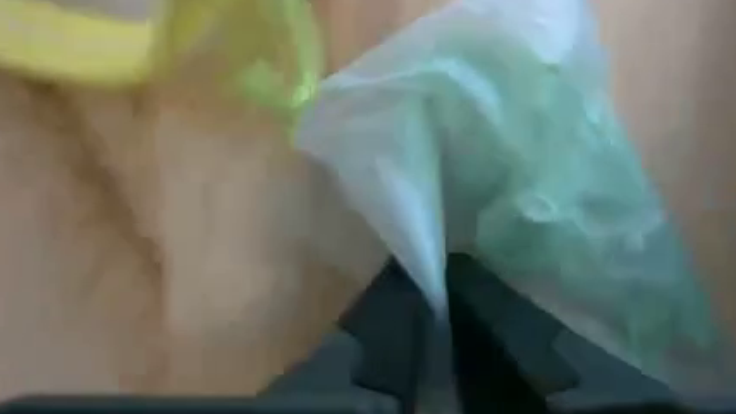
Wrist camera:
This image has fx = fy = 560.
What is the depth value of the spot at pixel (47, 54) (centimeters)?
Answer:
Approx. 10.5 centimeters.
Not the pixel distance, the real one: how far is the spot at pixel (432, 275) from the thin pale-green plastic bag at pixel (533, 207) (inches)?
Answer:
Approx. 0.9 inches.
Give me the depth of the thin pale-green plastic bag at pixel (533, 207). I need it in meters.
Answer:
Approx. 0.099 meters.
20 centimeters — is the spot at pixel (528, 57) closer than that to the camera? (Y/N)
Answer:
Y.
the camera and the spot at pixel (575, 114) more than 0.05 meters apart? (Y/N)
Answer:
Y.
